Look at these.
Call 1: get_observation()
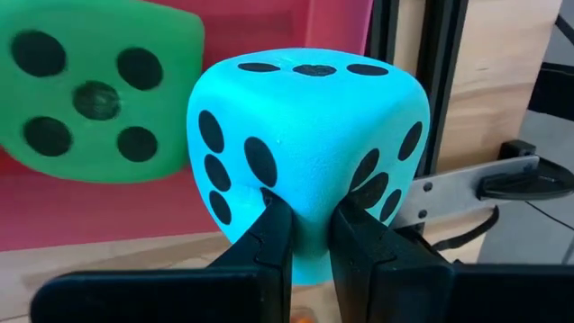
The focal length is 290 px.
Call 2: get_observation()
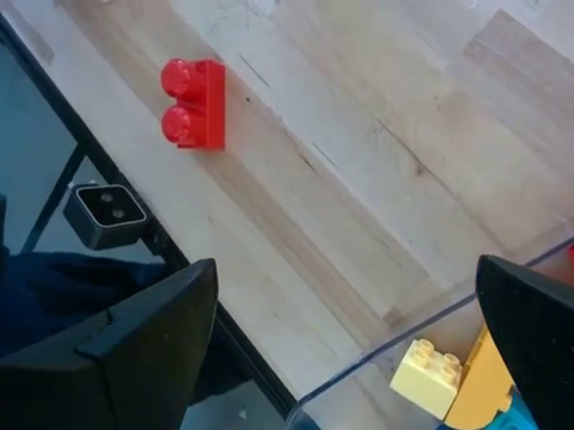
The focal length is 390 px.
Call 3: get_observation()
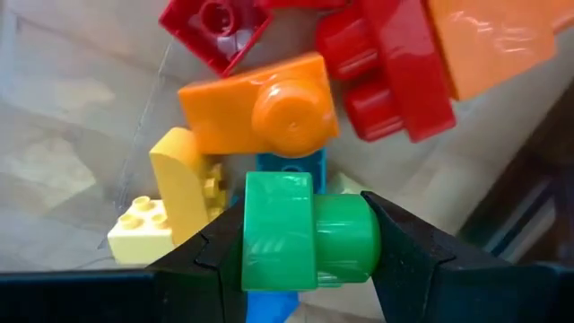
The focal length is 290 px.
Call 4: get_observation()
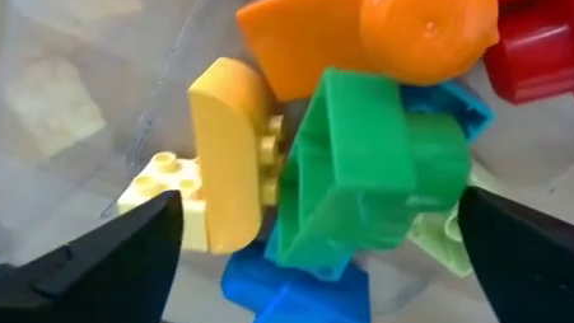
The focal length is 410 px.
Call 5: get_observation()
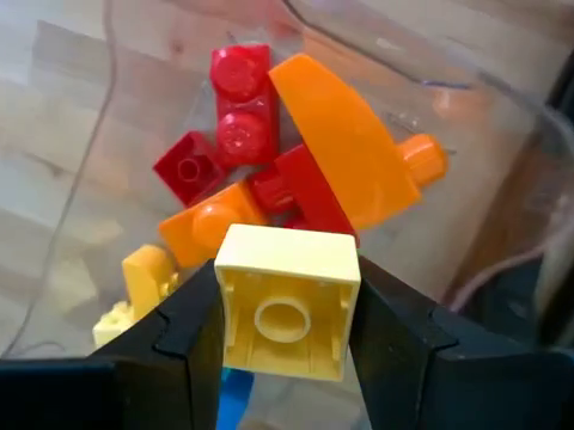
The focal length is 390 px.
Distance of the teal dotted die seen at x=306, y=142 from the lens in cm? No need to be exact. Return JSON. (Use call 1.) {"value_cm": 8}
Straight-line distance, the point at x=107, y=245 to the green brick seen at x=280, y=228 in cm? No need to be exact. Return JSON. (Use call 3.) {"value_cm": 17}
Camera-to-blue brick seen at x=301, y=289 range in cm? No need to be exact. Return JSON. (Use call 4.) {"value_cm": 16}
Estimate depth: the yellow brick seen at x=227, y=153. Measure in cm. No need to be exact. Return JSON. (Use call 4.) {"value_cm": 13}
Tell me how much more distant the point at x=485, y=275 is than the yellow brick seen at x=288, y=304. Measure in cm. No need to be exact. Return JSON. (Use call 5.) {"value_cm": 13}
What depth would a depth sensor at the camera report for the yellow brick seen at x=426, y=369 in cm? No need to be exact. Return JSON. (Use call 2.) {"value_cm": 21}
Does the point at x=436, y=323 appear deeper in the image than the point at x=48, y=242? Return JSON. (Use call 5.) {"value": false}
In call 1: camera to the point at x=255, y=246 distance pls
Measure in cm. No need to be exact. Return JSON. {"value_cm": 7}
